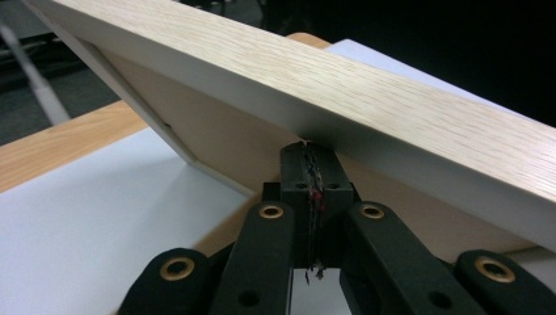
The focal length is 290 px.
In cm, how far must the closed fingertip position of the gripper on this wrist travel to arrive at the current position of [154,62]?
8.6

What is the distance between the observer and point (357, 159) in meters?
0.098

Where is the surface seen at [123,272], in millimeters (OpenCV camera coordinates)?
(-121, 90, 222)

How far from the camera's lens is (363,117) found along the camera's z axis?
0.309 ft

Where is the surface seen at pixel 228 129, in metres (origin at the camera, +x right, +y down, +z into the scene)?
(-0.031, -0.018, 0.180)

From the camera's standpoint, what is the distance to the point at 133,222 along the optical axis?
0.829 ft

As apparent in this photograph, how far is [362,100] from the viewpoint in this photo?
9.2cm

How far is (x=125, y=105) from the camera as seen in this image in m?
0.390

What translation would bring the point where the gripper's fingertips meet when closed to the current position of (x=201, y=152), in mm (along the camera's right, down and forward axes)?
(-80, -12, 147)

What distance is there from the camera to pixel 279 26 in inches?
57.79

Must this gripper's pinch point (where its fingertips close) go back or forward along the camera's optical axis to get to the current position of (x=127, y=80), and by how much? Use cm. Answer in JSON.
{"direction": "forward", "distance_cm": 8.1}

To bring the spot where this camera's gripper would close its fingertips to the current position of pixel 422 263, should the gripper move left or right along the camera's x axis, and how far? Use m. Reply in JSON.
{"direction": "right", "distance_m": 0.018}

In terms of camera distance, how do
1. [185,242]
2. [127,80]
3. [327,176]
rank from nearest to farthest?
1. [327,176]
2. [127,80]
3. [185,242]

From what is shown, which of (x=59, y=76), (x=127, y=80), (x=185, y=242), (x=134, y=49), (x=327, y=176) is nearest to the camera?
(x=327, y=176)

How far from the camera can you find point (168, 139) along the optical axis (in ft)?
0.846

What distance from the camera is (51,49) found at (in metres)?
1.520

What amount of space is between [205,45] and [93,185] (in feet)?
0.811

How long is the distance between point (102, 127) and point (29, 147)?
0.078m

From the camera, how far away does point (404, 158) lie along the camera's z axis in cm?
9.6

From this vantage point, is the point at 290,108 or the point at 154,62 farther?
the point at 154,62

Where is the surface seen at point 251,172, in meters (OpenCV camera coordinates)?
(-0.022, 0.012, 0.232)

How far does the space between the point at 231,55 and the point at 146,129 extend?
28.2cm

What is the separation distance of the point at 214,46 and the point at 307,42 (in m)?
0.506

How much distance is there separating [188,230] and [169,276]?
0.208 m

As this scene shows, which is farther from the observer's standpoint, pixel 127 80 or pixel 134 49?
pixel 127 80

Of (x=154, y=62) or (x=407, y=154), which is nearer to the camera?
(x=407, y=154)

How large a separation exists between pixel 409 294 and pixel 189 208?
0.244 metres
